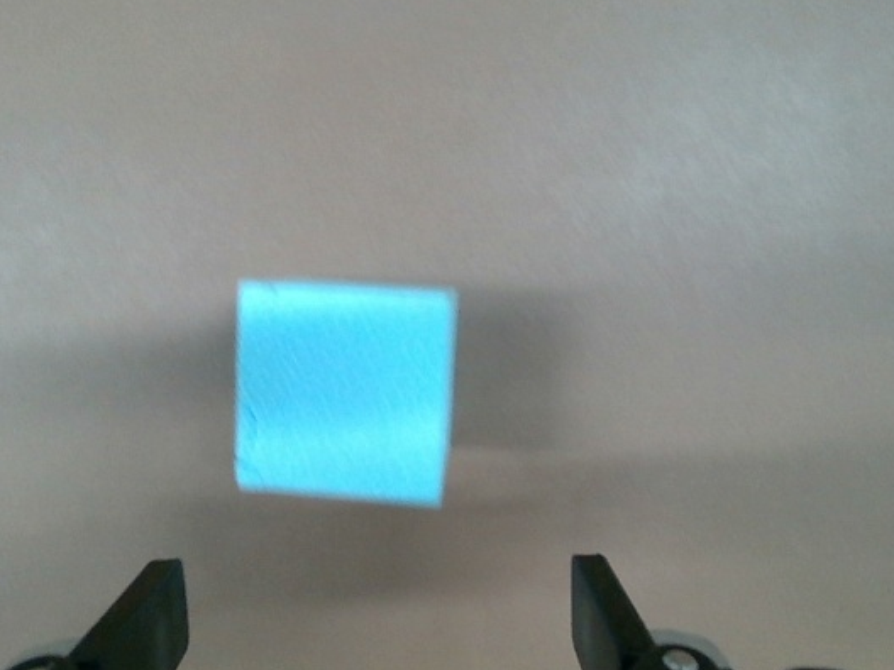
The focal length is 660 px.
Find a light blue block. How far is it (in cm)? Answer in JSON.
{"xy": [346, 366], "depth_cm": 17.7}
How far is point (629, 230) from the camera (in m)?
0.226
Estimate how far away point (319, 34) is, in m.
0.229
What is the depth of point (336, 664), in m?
0.255
